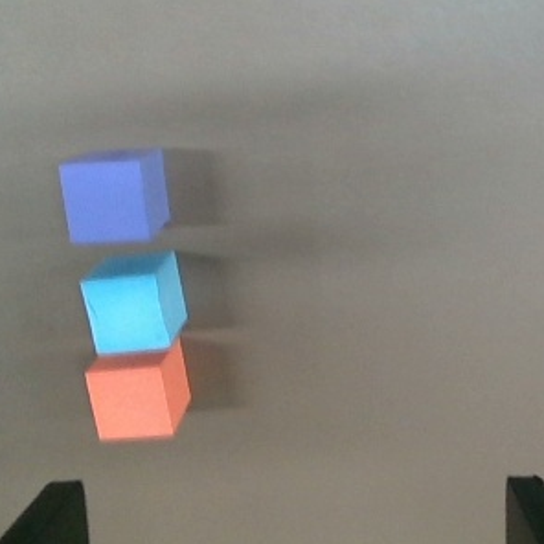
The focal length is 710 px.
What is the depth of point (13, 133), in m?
0.569
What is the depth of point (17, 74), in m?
0.555
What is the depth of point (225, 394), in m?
0.628
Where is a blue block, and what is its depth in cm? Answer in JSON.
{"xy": [133, 293], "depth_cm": 53.7}
